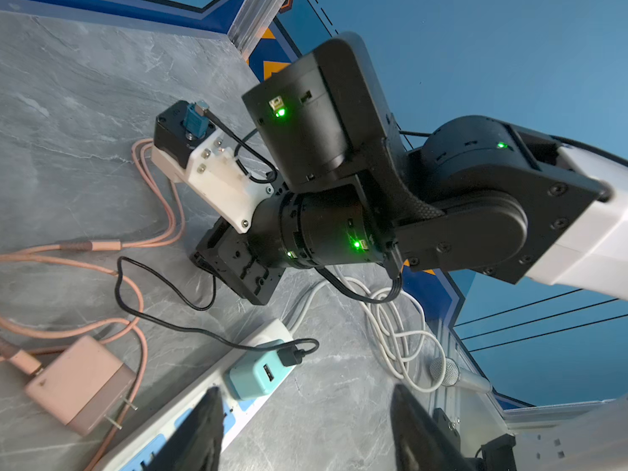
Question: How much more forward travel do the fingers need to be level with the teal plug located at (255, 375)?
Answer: 8.7cm.

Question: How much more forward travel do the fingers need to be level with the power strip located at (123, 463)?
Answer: 3.8cm.

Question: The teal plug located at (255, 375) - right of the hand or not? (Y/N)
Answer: N.

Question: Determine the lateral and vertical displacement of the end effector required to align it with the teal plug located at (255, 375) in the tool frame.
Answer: 4.2cm left, then 9.6cm down.

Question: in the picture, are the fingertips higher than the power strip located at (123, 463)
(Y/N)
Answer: Y.

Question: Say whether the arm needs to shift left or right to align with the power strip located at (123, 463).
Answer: Left.

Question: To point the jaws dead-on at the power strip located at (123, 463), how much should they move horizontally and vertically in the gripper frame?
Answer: 11.9cm left, then 11.2cm down.

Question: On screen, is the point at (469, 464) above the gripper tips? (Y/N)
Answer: N.

